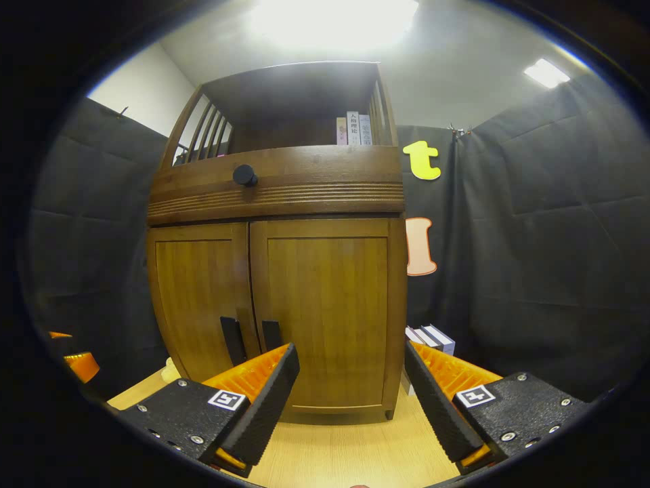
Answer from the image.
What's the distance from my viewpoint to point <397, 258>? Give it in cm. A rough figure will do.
34

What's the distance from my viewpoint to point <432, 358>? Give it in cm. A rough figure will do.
10

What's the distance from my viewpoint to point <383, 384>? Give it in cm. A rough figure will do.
34

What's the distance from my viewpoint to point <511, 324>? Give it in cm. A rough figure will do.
52

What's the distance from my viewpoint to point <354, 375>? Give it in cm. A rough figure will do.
35

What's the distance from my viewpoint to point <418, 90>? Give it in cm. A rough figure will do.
98

